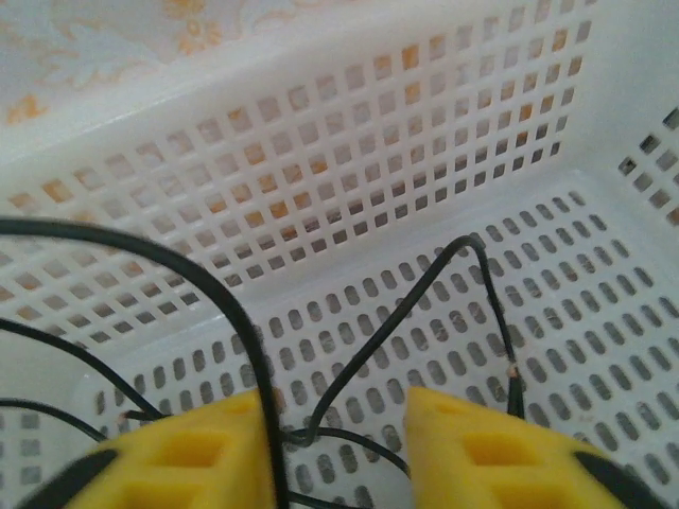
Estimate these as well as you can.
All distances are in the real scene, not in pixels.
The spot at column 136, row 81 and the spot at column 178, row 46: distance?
around 17 millimetres

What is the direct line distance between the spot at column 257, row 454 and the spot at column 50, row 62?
around 118 millimetres

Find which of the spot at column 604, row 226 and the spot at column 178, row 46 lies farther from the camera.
the spot at column 604, row 226

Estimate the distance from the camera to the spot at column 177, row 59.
around 127 millimetres

